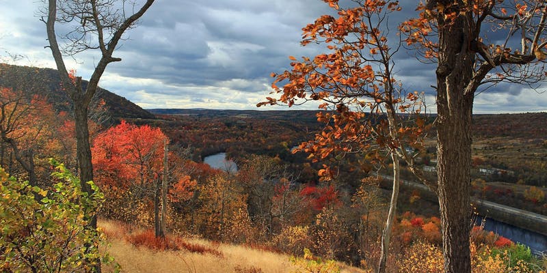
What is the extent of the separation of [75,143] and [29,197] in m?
30.8

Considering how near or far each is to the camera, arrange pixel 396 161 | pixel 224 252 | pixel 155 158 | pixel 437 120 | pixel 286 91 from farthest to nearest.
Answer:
pixel 155 158 → pixel 224 252 → pixel 396 161 → pixel 437 120 → pixel 286 91

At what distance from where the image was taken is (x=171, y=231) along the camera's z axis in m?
25.8

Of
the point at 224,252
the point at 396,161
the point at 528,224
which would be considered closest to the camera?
the point at 396,161

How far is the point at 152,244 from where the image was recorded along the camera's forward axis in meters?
12.9

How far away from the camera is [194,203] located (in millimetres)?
37562

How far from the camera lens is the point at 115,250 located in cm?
1067

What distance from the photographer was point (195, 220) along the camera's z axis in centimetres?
3488

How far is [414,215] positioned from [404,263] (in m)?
29.9

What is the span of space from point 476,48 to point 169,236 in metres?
17.7

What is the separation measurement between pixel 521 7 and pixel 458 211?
273cm

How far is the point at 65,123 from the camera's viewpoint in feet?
107

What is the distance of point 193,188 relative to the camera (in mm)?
38500

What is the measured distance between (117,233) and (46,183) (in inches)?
541

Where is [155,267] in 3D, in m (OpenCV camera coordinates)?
(-4.05, 4.50, 10.09)

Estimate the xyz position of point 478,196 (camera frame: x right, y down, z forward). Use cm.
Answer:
(4907, 1450, 7038)

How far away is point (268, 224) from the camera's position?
1405 inches

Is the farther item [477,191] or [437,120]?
[477,191]

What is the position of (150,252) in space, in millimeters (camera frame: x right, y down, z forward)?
(-4916, 4670, 11766)

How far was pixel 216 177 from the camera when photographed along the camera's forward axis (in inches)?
1578

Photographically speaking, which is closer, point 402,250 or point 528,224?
point 402,250

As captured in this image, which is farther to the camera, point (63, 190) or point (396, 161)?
point (396, 161)

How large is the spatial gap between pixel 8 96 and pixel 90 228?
2199 centimetres
